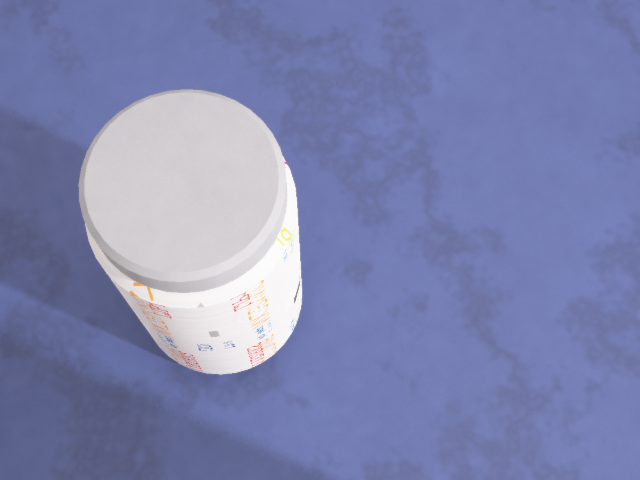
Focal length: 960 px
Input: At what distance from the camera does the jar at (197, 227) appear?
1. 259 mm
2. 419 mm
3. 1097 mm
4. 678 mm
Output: 1
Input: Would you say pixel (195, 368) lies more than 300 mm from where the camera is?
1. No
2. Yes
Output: 2
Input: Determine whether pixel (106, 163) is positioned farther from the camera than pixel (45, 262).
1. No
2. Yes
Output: 1
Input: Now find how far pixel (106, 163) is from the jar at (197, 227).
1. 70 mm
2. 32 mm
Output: 2
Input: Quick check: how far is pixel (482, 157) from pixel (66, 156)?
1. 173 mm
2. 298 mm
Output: 1
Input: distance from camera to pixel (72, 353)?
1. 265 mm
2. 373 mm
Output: 2
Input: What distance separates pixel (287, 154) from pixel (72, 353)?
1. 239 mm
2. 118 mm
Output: 2
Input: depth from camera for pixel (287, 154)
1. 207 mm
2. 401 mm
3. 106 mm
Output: 2
